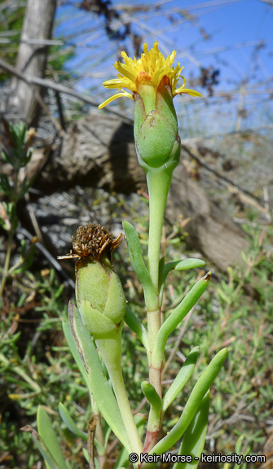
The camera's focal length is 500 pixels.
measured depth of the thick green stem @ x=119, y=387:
3.4 inches
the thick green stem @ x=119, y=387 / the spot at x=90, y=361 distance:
0.3 inches
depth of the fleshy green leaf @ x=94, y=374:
3.4 inches
